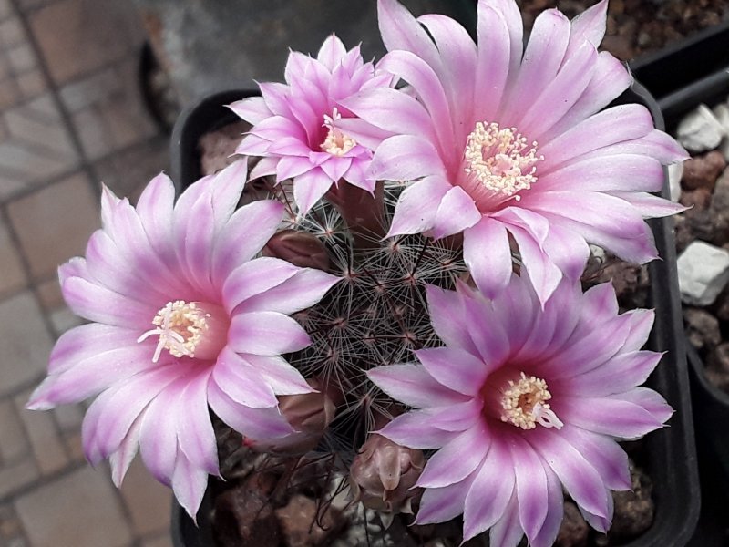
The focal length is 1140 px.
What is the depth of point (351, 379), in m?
0.179
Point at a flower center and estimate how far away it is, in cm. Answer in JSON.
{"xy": [189, 330], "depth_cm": 16.0}
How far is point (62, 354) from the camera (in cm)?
16.0
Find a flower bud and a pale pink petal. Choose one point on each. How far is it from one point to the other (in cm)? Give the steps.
Flower bud: pixel (302, 421), depth ≈ 16.0 cm
Pale pink petal: pixel (455, 68), depth ≈ 15.8 cm
Difference across the image ≈ 5.4 cm
Depth difference = 16.0 − 15.8 = 0.2 cm
Total distance = √(difference across the image² + depth difference²) = √(5.4² + 0.2²) = 5.4 cm
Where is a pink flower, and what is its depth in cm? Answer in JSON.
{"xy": [179, 328], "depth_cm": 16.0}
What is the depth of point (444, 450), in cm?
15.2
